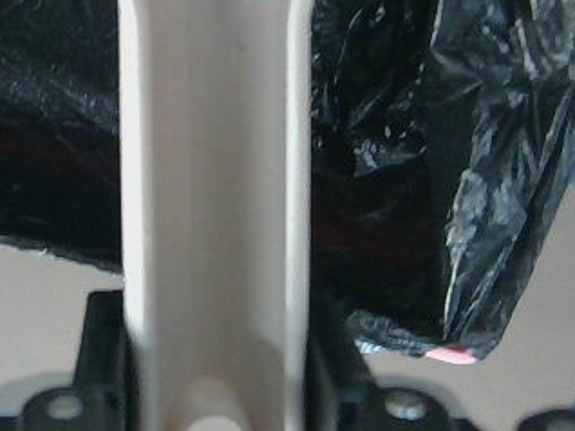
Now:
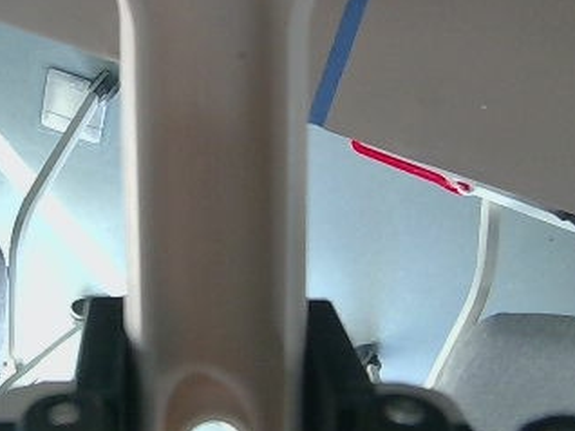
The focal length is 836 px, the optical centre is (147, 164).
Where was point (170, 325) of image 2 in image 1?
moved
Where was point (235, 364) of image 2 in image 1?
moved
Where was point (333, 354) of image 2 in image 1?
on the gripper
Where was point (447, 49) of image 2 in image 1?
out of view
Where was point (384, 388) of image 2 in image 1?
on the gripper
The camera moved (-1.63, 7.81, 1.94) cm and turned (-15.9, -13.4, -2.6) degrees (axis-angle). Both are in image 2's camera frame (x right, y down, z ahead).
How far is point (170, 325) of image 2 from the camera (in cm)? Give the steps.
In image 1: it moved, so can't triangulate
Depth by eye ≈ 13.7 cm
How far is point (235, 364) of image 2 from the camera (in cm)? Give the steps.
In image 1: it moved, so can't triangulate
Depth by eye ≈ 13.6 cm
